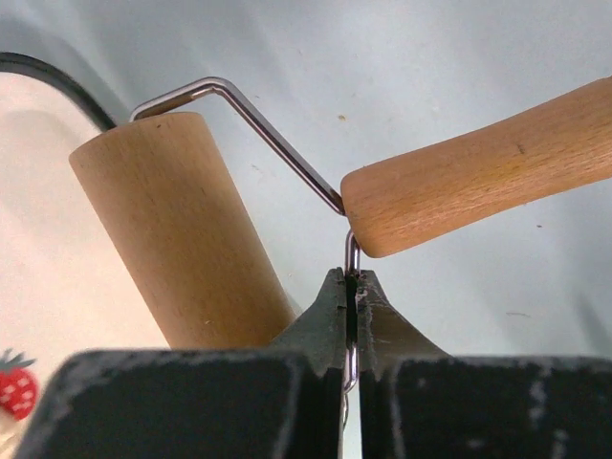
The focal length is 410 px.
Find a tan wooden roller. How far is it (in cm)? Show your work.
Pixel: (181, 249)
Edge pixels: (126, 268), (245, 208)
Apparent span = sqrt((245 - 126)^2 + (268 - 208)^2) = 133 px
True span: about 3.7 cm
Depth = focal length * true span / apparent span = 410 * 3.7 / 133 = 11.4 cm
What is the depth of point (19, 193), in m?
0.204
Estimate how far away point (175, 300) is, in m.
0.113
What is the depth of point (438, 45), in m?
0.208
